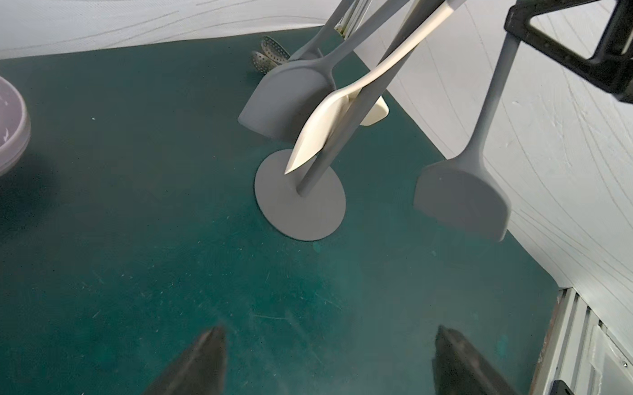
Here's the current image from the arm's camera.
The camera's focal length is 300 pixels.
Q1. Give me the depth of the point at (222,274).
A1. I'd estimate 34.7 cm.

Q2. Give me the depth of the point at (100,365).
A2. I'd estimate 27.5 cm.

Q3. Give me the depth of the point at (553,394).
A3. I'd estimate 44.4 cm.

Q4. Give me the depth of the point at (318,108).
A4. I'd estimate 27.5 cm.

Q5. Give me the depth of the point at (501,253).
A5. I'd estimate 55.4 cm.

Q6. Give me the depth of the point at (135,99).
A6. I'd estimate 39.9 cm.

